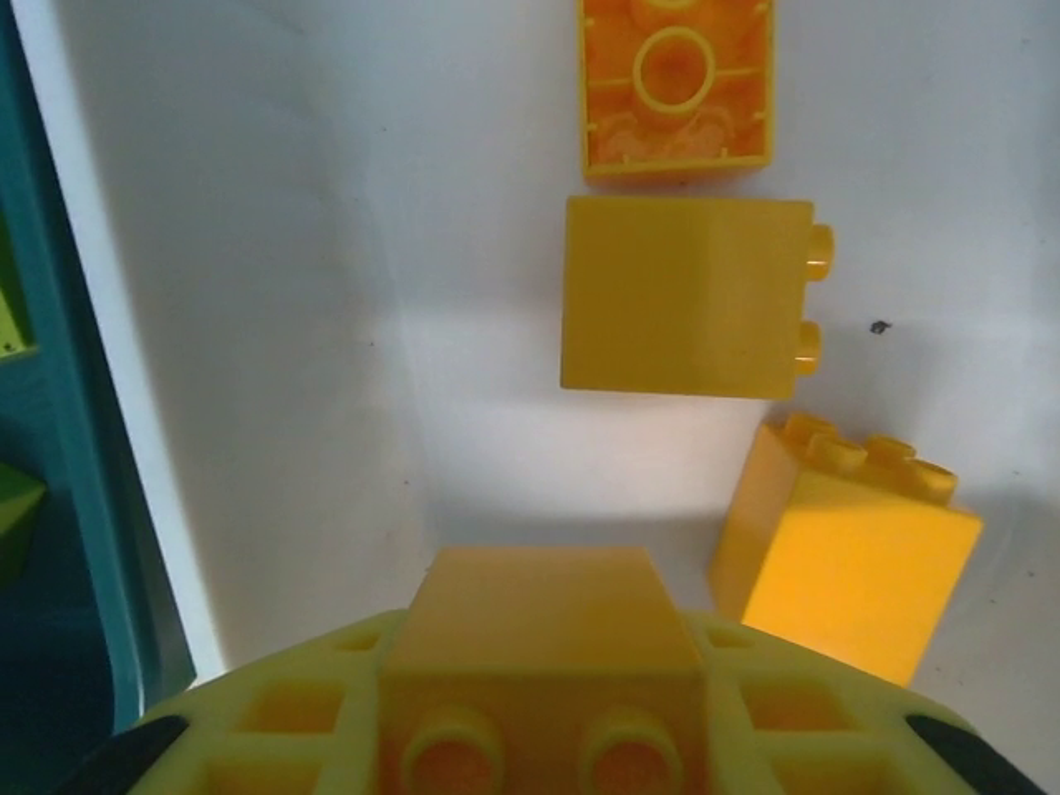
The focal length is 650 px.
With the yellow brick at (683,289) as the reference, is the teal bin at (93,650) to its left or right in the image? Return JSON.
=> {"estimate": "left"}
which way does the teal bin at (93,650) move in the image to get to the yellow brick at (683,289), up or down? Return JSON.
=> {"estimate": "up"}
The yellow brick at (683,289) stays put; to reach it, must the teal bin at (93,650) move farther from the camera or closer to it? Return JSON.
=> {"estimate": "closer"}
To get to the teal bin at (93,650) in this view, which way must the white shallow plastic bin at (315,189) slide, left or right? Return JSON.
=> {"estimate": "left"}
